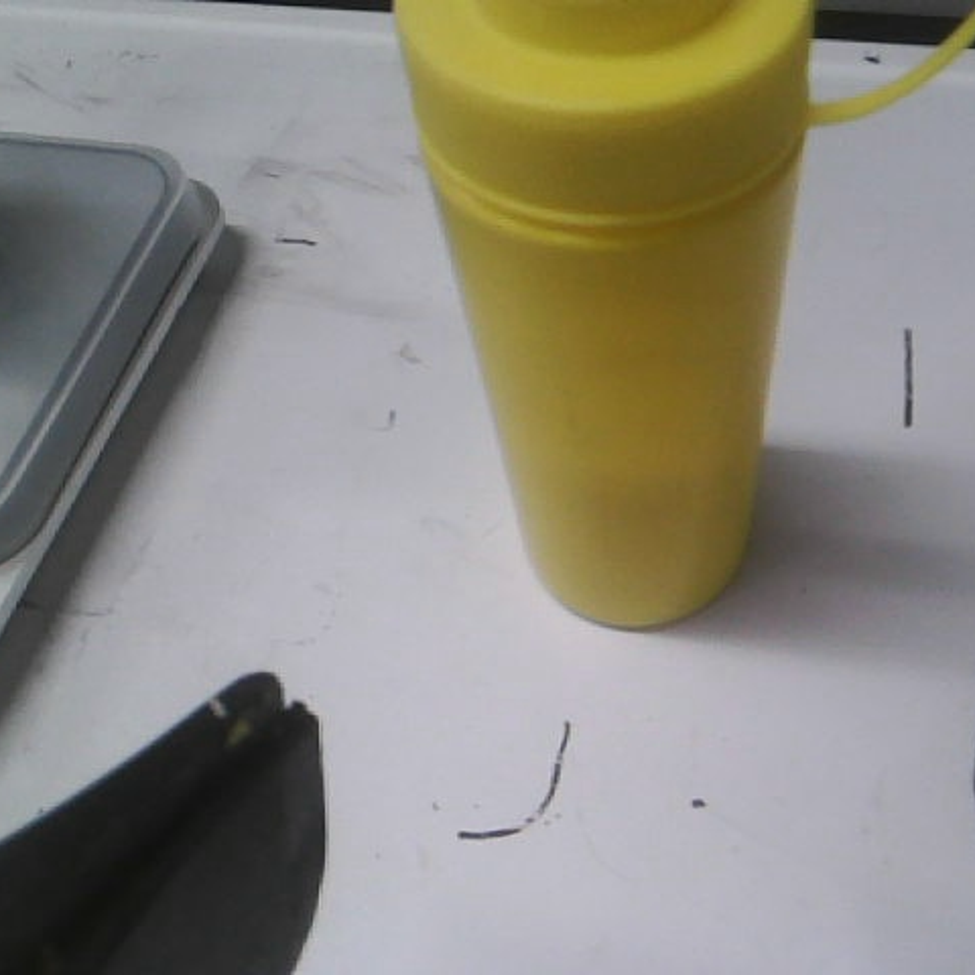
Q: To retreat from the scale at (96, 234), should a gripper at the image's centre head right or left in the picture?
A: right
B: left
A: A
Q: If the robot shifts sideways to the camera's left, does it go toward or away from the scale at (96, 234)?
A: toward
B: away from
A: A
